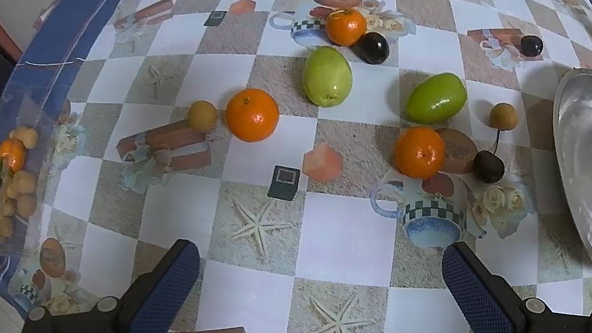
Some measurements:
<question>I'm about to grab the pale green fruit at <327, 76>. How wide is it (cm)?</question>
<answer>3.9 cm</answer>
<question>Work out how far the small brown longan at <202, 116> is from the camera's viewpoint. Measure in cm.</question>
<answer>21.9 cm</answer>
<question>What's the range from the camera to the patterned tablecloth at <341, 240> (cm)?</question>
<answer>20.0 cm</answer>
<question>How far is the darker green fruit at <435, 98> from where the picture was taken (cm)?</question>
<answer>20.6 cm</answer>
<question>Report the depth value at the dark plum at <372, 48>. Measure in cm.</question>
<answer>23.7 cm</answer>
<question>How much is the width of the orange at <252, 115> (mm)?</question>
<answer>41 mm</answer>
